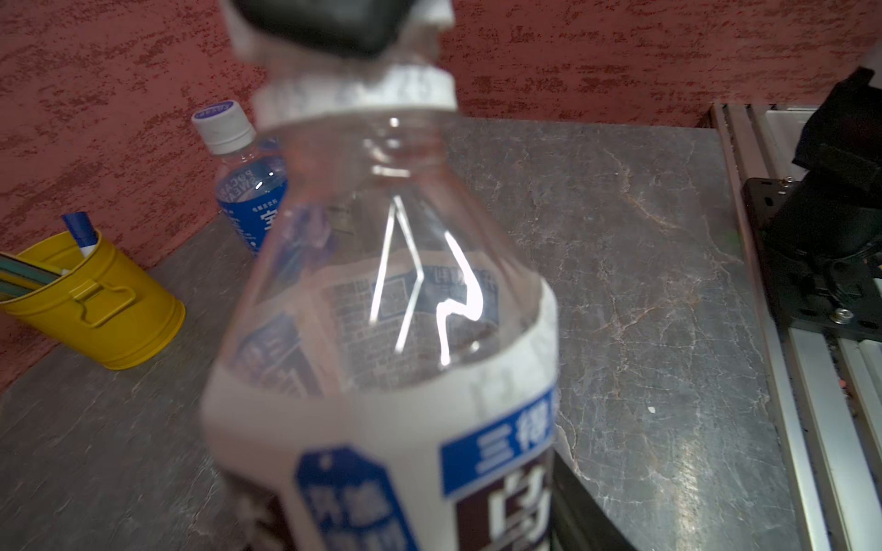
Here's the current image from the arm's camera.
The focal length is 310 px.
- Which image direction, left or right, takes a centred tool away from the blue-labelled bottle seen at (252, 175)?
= right
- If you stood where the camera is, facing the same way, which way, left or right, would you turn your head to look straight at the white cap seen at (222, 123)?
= left
